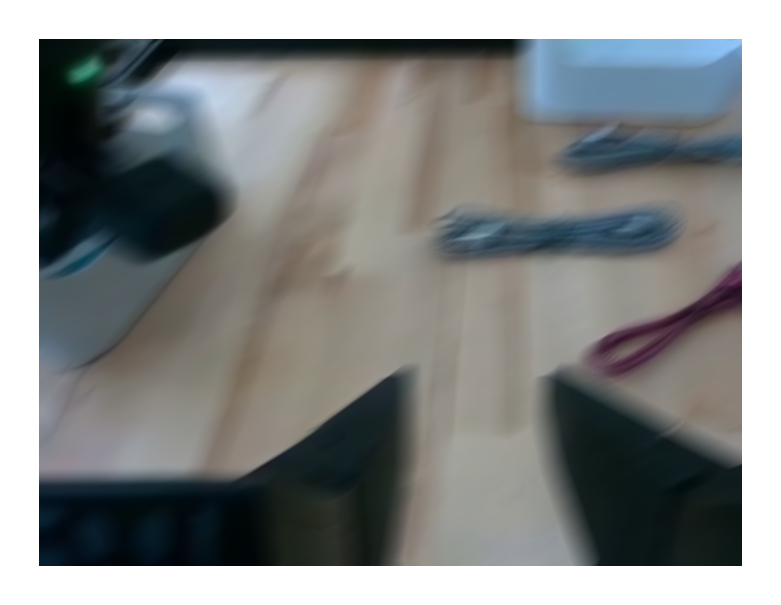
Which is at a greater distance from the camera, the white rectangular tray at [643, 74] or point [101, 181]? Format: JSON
{"answer": "white rectangular tray at [643, 74]"}
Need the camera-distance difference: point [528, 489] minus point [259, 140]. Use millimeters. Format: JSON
{"answer_mm": -225}
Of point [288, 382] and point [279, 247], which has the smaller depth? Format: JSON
{"answer": "point [288, 382]"}
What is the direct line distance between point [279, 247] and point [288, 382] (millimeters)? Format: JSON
{"answer_mm": 119}
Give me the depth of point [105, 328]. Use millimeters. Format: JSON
{"answer_mm": 321}
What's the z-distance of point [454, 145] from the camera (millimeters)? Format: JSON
{"answer_mm": 426}
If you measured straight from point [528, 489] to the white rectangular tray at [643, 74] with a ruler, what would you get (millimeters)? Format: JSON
{"answer_mm": 355}
